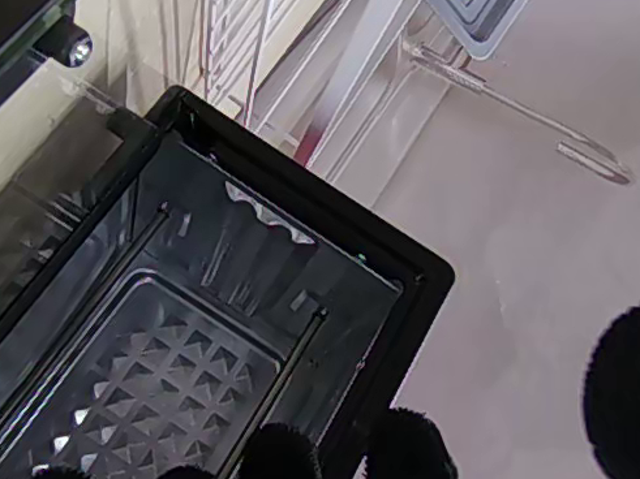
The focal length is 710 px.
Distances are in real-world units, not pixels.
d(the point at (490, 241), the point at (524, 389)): 16 cm
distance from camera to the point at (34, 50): 21 cm
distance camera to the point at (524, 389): 68 cm
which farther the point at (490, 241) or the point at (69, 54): the point at (490, 241)
